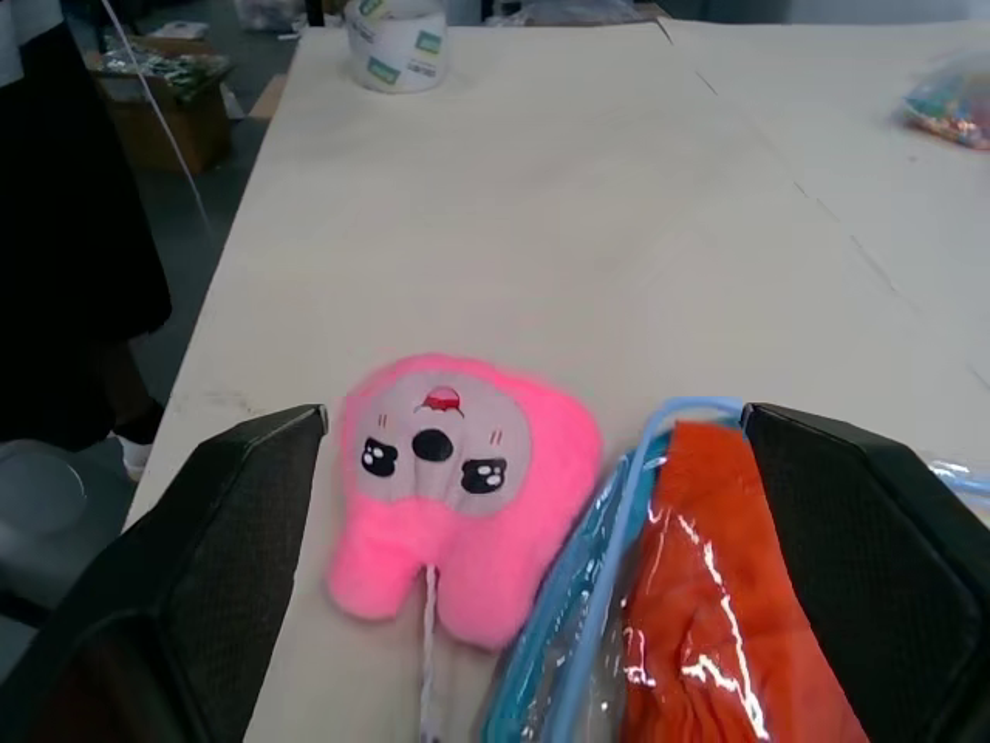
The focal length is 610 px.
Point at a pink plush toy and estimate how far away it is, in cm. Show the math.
Pixel: (469, 460)
Edge pixels: (342, 470), (569, 525)
Apparent span = sqrt((569 - 342)**2 + (525 - 470)**2) = 234 px
Actual span ~ 7.9 cm
Distance from the camera = focal length * actual span / apparent span = 610 * 7.9 / 234 = 20.6 cm
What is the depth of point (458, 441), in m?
0.200
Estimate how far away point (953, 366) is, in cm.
29.6
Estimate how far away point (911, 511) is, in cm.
6.5
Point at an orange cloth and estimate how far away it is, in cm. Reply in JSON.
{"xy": [727, 664], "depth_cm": 17.2}
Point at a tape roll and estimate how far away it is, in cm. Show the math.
Pixel: (396, 37)
Edge pixels: (350, 46), (446, 46)
Apparent span = 446 - 350 = 96 px
Actual span ~ 8.4 cm
Distance from the camera = focal length * actual span / apparent span = 610 * 8.4 / 96 = 53.4 cm
